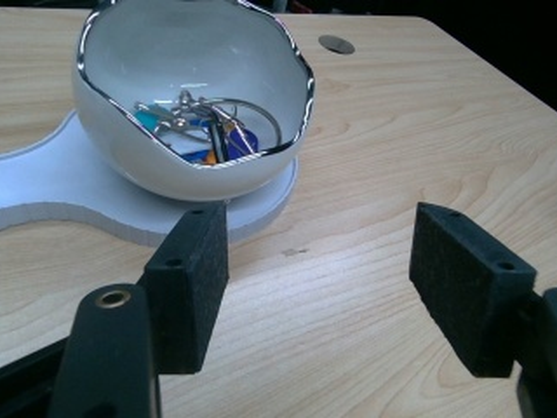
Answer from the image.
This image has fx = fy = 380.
The depth of the point at (509, 291) is 70 millimeters.
The depth of the keys seen at (206, 131) is 316 millimeters.
The depth of the point at (514, 321) is 72 millimeters.
The depth of the bowl seen at (194, 96) is 328 millimeters.
The depth of the point at (510, 295) is 70 millimeters.
The depth of the point at (188, 122) is 319 millimeters.
From the camera's viewpoint, the farther of the point at (80, 222) and the point at (108, 350) is the point at (80, 222).
